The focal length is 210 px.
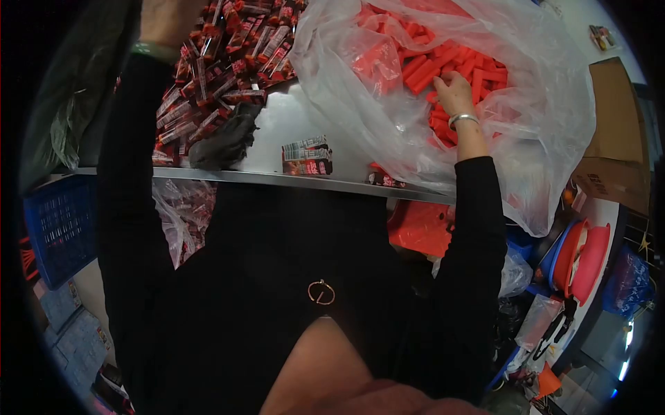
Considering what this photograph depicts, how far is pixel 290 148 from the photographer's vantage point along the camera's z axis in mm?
374

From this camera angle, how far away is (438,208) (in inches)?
26.53

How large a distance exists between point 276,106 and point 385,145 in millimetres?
213

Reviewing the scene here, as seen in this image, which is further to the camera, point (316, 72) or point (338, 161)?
point (338, 161)

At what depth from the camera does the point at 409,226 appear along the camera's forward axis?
25.98 inches

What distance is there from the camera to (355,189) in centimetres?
42.5

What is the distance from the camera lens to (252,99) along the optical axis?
0.32 m

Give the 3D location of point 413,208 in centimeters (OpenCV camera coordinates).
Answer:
(22.4, 0.3, 65.5)

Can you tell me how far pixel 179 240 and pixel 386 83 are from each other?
940 millimetres

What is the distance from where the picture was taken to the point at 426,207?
2.166 feet

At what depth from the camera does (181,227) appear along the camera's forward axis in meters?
0.69

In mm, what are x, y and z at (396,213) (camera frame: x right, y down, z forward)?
(181, 20, 706)

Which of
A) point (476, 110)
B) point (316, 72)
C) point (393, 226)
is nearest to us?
point (316, 72)

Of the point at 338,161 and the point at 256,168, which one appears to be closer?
the point at 256,168

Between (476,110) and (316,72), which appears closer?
(316,72)

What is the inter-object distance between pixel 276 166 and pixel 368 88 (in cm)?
22.3

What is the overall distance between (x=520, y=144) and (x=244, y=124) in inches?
21.08

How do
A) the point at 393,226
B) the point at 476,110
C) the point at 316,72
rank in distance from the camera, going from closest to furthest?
the point at 316,72
the point at 476,110
the point at 393,226

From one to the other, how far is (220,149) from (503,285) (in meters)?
0.91

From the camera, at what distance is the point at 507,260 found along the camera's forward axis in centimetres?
58.3

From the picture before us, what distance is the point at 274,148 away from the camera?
0.37 m

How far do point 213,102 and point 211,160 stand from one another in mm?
107

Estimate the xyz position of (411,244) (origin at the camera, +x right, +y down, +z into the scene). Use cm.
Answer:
(22.2, 12.2, 66.6)
